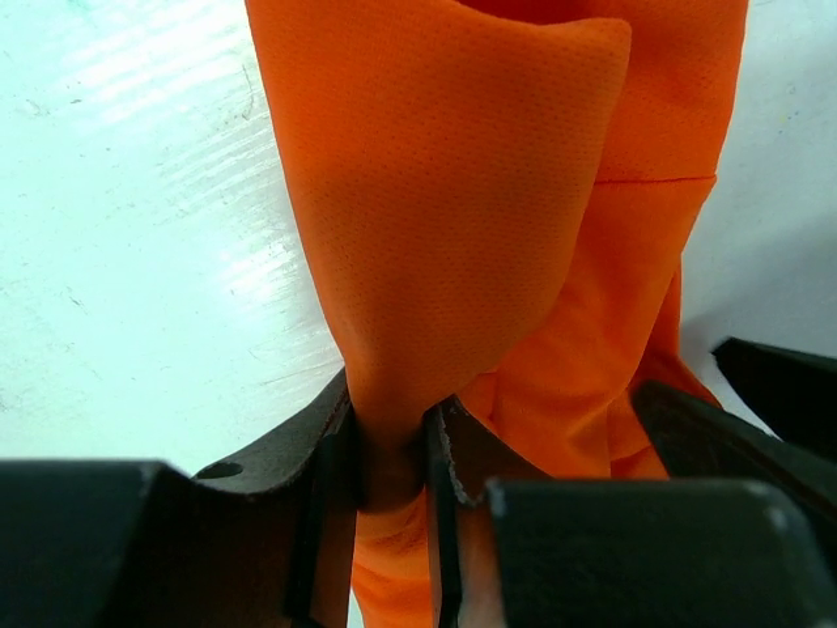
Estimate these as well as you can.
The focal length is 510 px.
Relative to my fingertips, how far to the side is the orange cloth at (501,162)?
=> right 21 mm
